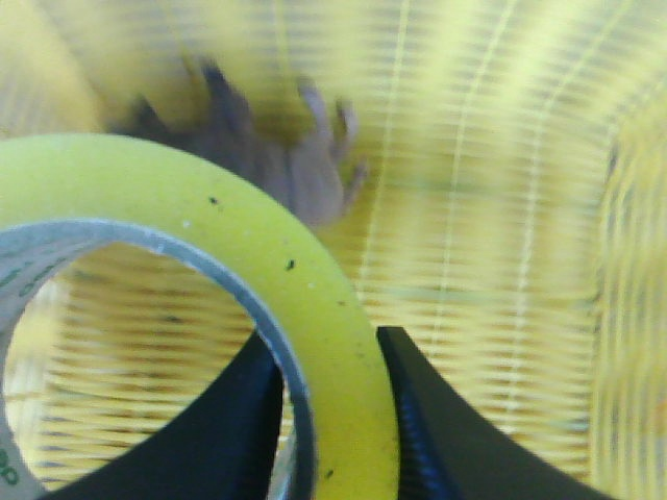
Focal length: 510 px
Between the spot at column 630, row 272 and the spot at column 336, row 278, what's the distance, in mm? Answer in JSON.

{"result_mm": 177}

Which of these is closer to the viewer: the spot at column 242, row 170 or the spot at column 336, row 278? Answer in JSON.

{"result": "spot at column 336, row 278"}

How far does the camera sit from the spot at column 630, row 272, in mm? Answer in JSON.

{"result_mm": 214}

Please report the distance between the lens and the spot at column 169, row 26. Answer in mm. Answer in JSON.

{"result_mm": 193}

